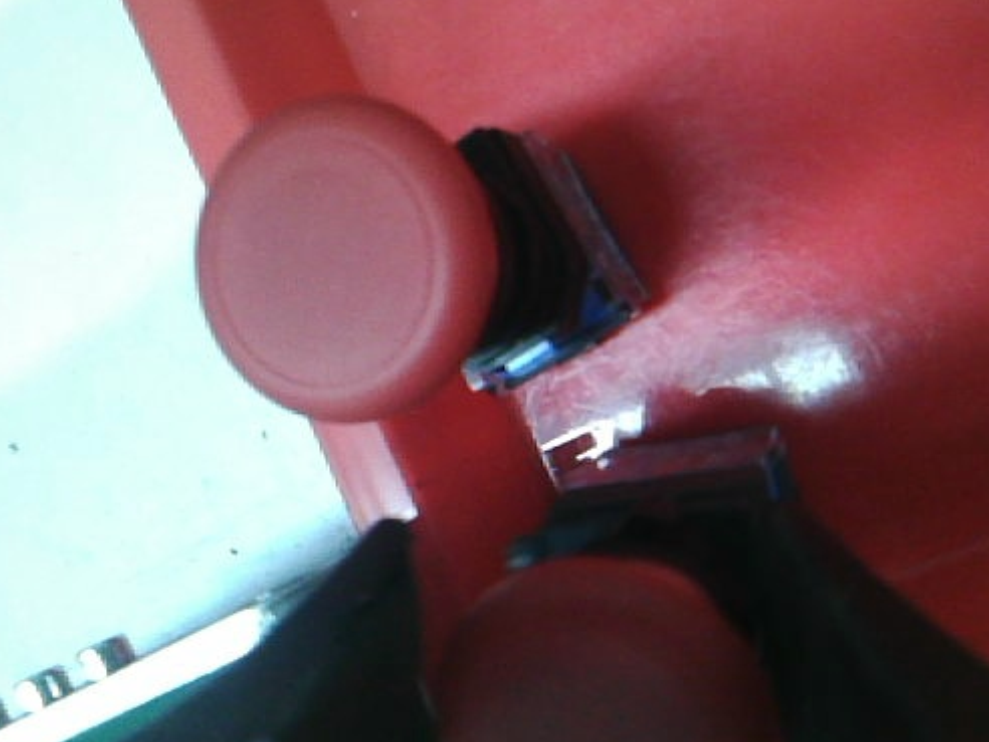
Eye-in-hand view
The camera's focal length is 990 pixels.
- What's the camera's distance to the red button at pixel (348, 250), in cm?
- 11.4 cm
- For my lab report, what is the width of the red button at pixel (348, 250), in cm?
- 3.7 cm
